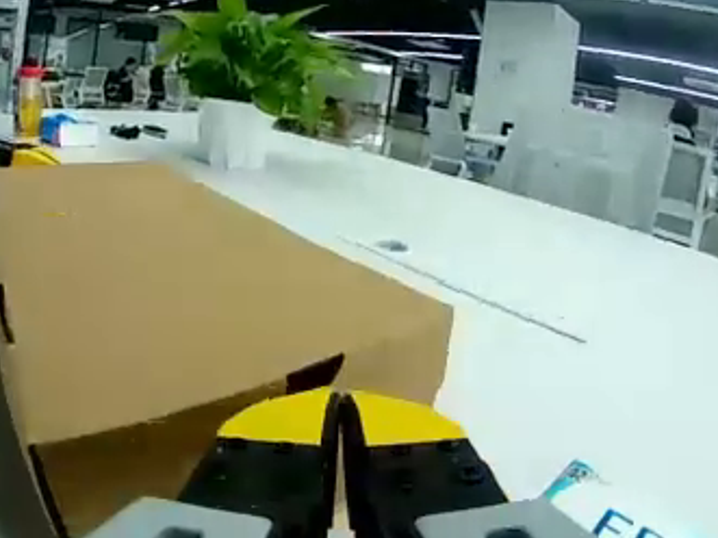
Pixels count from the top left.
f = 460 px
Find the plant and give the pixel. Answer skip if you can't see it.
239,81
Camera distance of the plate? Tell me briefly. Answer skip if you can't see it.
skip
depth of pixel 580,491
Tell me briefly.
In this image, the depth of pixel 580,491 is roughly 13.5 cm.
